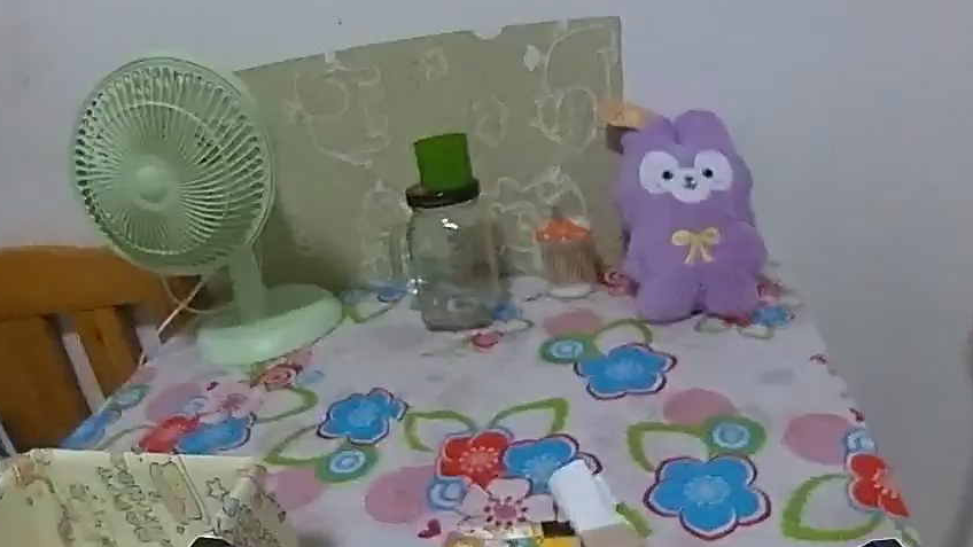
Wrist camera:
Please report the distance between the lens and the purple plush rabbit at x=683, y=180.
65.4 centimetres

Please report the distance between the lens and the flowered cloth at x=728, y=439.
48.5 centimetres

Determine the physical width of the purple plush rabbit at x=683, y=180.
12.5 centimetres

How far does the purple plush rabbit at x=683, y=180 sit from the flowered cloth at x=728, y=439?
28.0 centimetres

